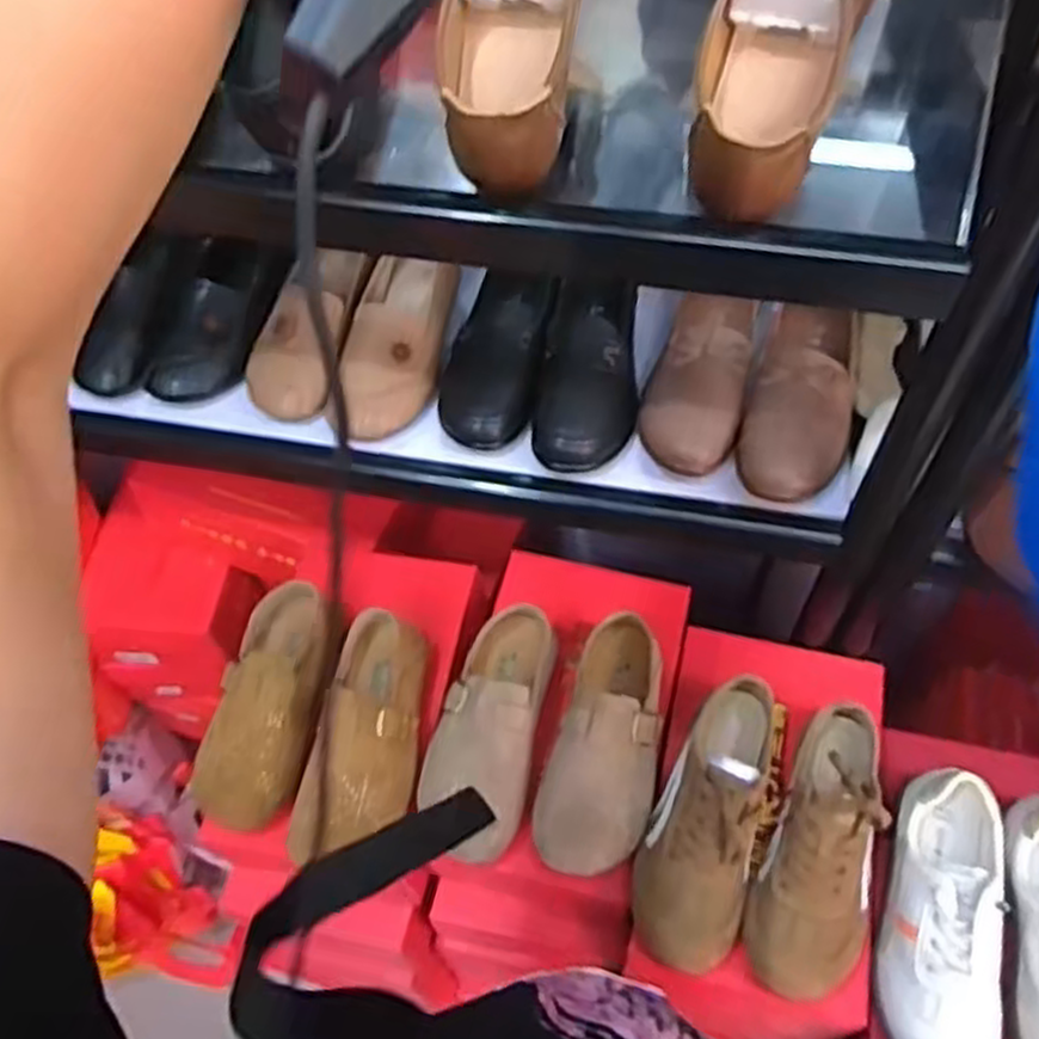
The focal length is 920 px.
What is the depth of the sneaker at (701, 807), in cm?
73.5
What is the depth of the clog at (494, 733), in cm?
77.9
